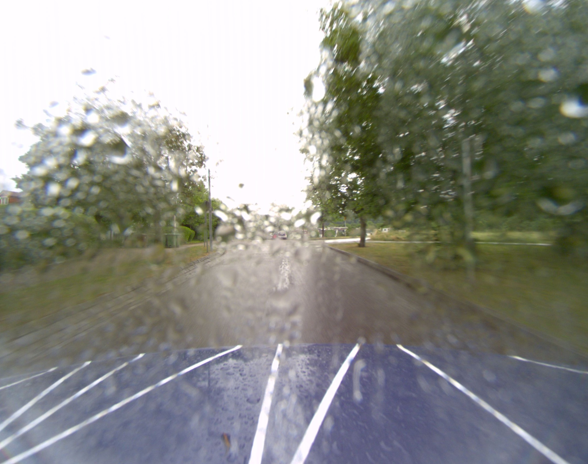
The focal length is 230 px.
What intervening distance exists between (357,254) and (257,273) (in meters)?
6.22

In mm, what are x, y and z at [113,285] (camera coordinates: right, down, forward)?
(-4498, 1330, 5492)

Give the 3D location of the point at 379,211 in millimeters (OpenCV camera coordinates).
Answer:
(2797, -663, 7794)

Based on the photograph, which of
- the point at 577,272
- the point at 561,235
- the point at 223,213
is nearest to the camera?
the point at 577,272

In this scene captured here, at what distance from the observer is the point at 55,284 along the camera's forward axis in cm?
649

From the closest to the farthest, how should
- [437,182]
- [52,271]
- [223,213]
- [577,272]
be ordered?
[437,182], [577,272], [52,271], [223,213]

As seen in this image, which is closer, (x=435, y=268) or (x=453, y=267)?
(x=453, y=267)

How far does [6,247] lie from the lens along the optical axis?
23.3 feet

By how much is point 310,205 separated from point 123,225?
82.4 feet

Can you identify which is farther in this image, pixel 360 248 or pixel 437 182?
pixel 360 248

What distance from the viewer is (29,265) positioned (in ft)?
26.0

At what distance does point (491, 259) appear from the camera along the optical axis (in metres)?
9.97

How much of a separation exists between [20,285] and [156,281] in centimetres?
385

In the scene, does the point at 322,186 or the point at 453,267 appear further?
the point at 322,186

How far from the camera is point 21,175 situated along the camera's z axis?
43.8 feet

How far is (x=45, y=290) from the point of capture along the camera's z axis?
5.07 meters

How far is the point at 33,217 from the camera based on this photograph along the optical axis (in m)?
8.14

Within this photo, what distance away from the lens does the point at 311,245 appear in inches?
771

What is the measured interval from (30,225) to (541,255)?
2012 cm

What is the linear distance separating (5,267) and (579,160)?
59.4 ft

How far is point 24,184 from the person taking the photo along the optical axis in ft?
43.7

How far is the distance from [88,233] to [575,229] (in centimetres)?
2137

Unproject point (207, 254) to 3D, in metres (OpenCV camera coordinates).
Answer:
(-4.50, 1.16, 11.77)
